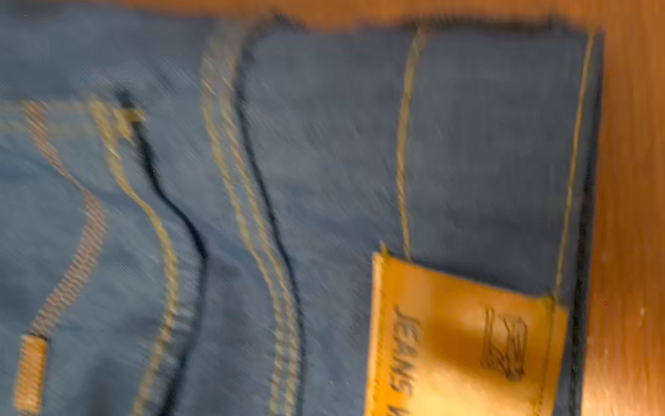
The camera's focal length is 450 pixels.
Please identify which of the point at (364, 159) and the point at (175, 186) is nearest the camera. the point at (364, 159)
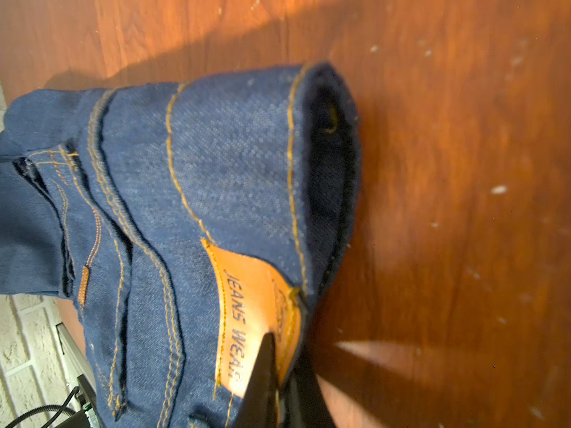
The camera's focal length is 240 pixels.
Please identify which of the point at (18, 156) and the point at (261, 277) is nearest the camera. the point at (261, 277)
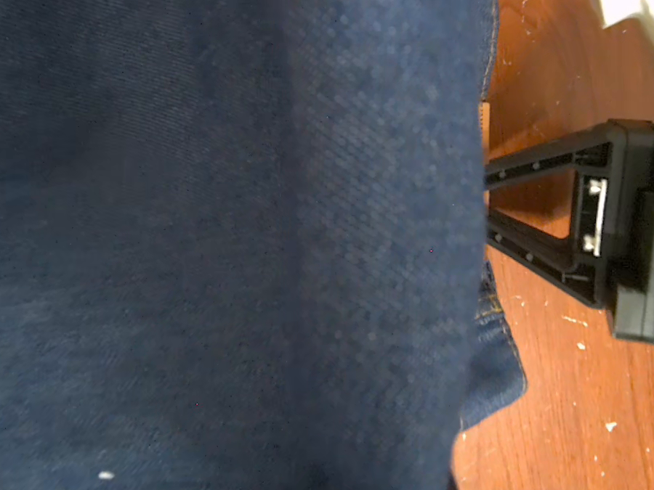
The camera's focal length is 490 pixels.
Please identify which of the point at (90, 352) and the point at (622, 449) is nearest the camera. the point at (90, 352)
